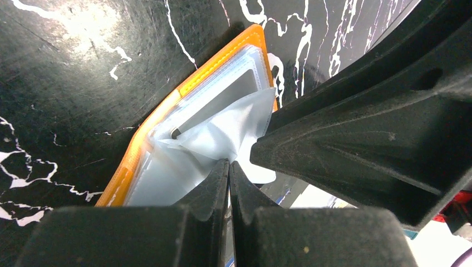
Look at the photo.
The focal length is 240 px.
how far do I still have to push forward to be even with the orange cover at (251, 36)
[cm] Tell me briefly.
Around 4.7 centimeters forward.
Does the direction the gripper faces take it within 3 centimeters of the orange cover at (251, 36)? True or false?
False
